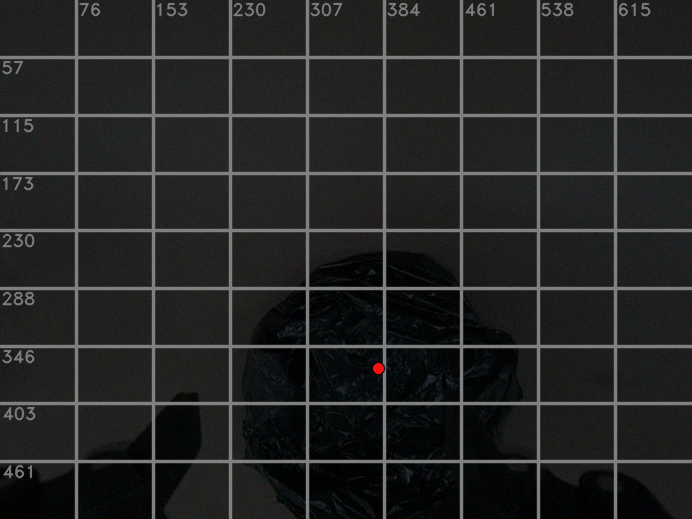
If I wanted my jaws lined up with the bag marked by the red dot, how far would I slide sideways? right by 0.041 m
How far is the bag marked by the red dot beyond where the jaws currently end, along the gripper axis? 0.361 m
